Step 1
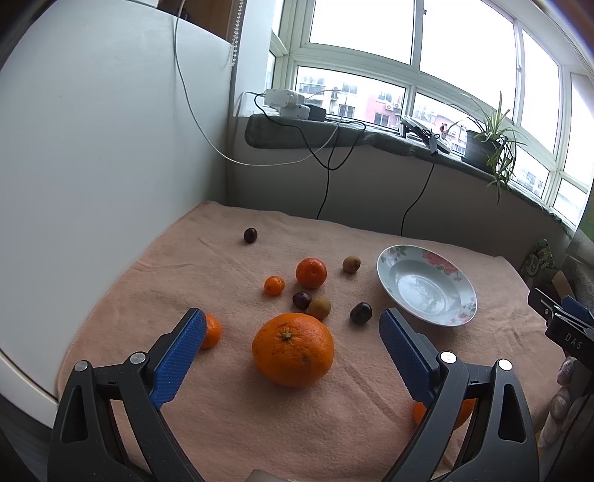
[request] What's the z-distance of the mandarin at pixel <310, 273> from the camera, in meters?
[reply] 0.29 m
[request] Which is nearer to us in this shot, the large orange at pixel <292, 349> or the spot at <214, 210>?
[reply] the large orange at pixel <292, 349>
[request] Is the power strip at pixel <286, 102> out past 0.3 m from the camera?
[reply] yes
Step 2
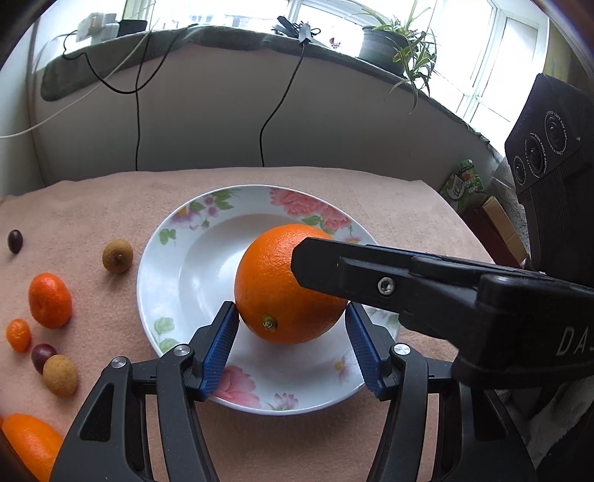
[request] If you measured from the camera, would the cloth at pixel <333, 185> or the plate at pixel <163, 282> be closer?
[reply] the plate
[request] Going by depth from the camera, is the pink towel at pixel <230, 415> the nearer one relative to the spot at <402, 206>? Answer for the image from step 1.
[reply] yes
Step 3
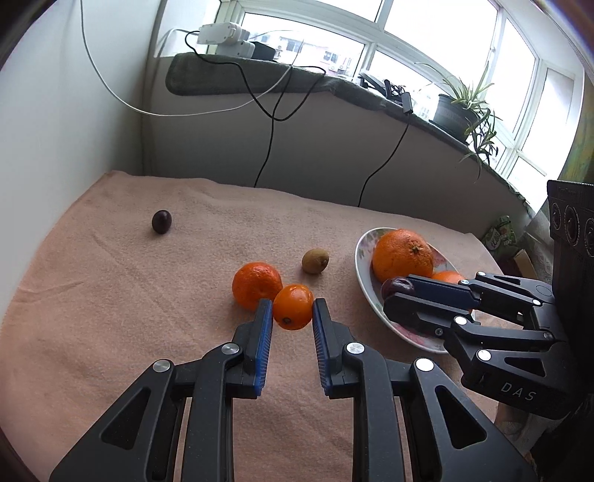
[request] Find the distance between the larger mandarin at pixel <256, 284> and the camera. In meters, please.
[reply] 0.17 m
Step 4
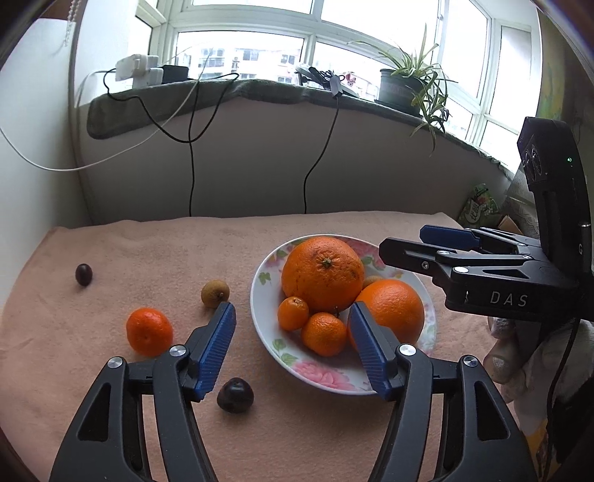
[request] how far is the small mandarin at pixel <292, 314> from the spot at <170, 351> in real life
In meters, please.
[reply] 0.10 m
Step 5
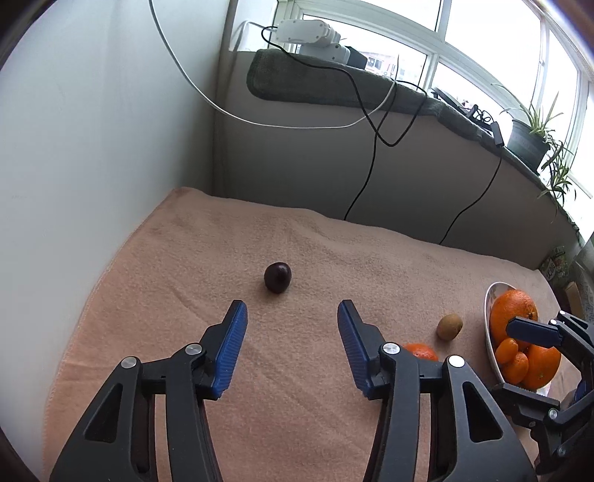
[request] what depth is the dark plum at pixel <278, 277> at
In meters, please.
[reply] 0.18 m
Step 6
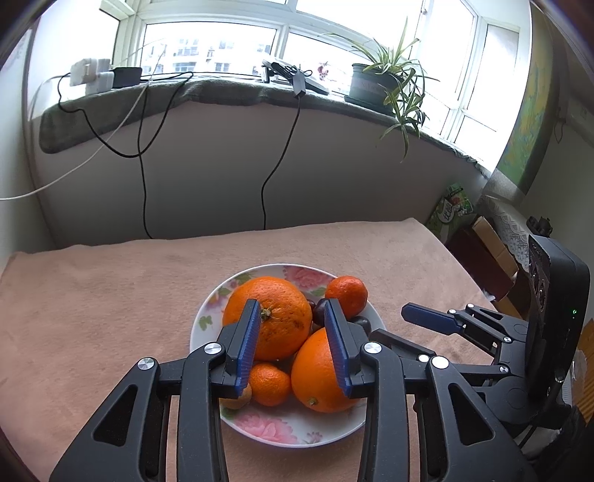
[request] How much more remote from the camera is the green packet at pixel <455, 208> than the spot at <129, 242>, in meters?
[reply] 0.40 m
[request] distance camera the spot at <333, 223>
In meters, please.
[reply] 0.38 m
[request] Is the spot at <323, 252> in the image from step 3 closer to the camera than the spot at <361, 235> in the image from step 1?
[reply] yes
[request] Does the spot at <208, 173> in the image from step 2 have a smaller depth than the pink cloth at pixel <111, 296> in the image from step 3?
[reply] no
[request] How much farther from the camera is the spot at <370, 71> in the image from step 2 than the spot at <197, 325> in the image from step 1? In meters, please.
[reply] 0.24 m
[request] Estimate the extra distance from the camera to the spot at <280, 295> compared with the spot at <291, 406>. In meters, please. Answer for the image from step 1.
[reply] 0.12 m
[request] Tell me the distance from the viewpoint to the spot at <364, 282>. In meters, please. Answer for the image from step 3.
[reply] 0.21 m
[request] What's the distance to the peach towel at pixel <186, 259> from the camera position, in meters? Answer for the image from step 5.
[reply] 0.19 m
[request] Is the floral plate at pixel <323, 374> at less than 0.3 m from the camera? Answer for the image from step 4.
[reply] yes
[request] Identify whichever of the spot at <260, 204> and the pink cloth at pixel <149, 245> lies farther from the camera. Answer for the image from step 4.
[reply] the spot at <260, 204>
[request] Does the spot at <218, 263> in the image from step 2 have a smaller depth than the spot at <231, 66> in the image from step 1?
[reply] yes
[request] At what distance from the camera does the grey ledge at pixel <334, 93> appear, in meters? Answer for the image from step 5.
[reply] 0.29 m
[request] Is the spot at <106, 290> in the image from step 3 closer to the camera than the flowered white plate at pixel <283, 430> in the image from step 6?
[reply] no
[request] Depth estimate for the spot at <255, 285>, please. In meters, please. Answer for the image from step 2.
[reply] 0.10 m
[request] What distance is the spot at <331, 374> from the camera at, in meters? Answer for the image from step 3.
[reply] 0.07 m
